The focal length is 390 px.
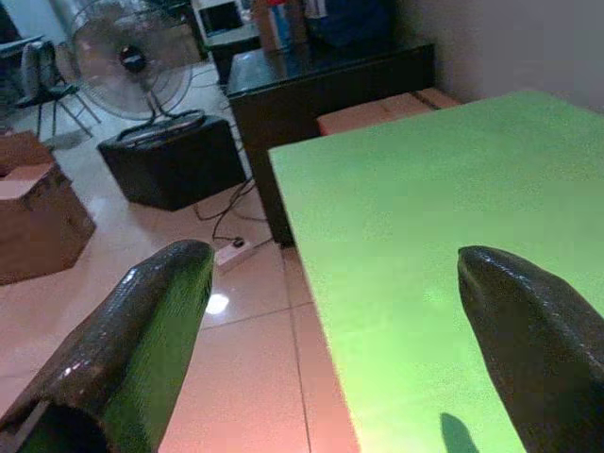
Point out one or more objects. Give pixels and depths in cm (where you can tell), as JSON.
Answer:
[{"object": "power strip", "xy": [232, 253], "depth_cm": 117.2}, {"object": "cardboard box", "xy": [37, 216]}, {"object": "dark cabinet", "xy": [322, 85], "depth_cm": 91.1}, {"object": "standing fan", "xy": [126, 65], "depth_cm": 132.3}]

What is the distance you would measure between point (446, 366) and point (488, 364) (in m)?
0.21

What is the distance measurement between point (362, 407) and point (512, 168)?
356mm

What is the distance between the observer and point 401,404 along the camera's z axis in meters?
0.26

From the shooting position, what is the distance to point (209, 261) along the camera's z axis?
97 millimetres

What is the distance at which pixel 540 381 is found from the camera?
0.227 feet

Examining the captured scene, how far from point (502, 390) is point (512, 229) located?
346 mm

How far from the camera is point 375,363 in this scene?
29.0 cm

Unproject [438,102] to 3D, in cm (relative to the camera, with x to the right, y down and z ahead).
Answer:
(30.4, -29.4, 87.7)

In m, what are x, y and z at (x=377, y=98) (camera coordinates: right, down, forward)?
(0.180, -0.329, 0.955)

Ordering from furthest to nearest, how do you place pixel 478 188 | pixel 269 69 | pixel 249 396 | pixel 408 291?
1. pixel 269 69
2. pixel 249 396
3. pixel 478 188
4. pixel 408 291

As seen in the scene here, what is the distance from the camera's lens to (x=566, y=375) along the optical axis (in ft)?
0.20

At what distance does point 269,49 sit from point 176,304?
123.5cm

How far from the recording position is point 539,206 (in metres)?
0.41

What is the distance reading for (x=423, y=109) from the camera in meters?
0.86

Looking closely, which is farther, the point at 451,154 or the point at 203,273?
the point at 451,154

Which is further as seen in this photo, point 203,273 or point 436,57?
point 436,57

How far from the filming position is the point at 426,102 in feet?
2.91
